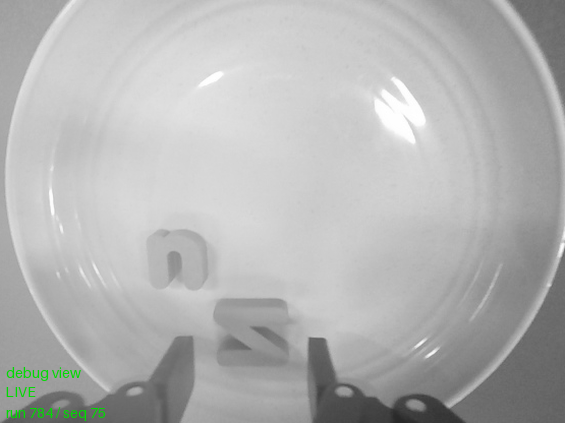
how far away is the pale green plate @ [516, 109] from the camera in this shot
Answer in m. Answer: 0.138
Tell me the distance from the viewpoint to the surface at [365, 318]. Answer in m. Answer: 0.171
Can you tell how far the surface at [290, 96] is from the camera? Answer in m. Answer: 0.152
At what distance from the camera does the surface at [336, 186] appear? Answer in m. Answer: 0.159
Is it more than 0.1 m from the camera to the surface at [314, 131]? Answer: yes
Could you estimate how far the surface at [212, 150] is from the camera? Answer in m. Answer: 0.157
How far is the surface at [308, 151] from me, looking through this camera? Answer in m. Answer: 0.156
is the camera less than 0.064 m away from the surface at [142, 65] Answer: no
